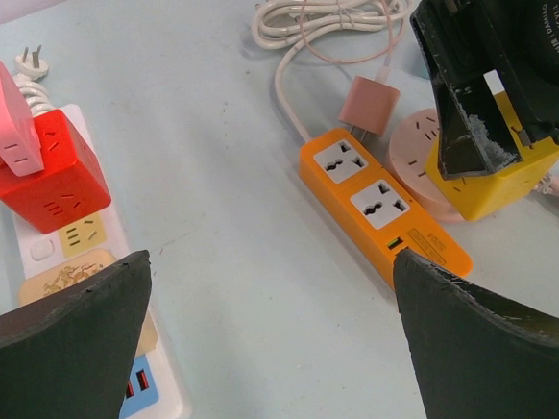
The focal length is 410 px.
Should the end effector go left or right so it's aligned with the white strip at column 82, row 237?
Left

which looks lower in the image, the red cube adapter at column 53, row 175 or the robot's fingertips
The robot's fingertips

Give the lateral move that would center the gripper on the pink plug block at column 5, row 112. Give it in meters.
Left: 0.153 m

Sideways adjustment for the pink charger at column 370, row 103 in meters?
Right: 0.085 m

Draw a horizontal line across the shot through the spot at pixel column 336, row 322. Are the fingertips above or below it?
Above

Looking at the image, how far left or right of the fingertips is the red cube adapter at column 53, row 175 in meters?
Left: 0.149 m

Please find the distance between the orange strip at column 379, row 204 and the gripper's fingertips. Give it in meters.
0.187 m

